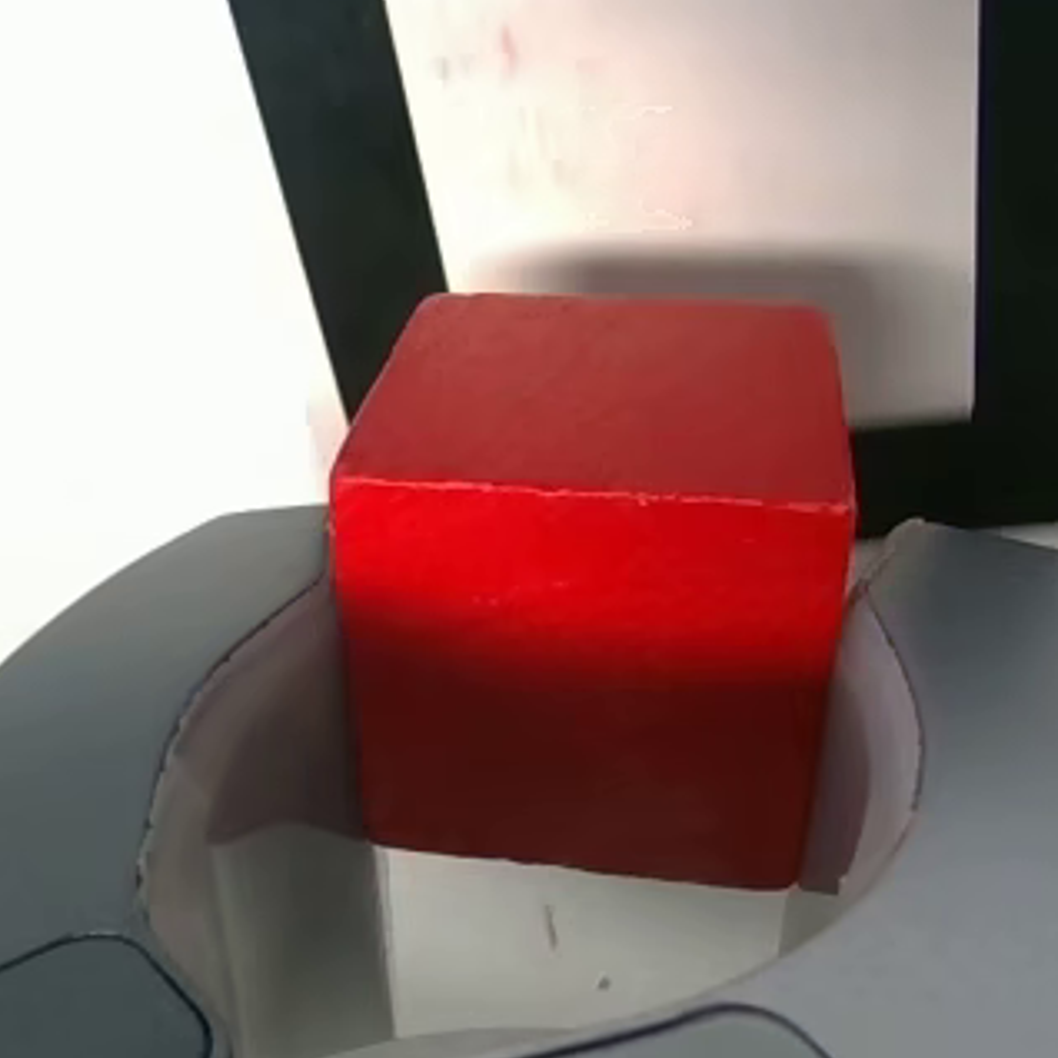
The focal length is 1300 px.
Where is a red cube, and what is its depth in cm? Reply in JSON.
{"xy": [597, 507], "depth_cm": 9.6}
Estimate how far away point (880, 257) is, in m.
0.15
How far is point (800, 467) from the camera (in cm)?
9.7
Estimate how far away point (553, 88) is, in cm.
14.7
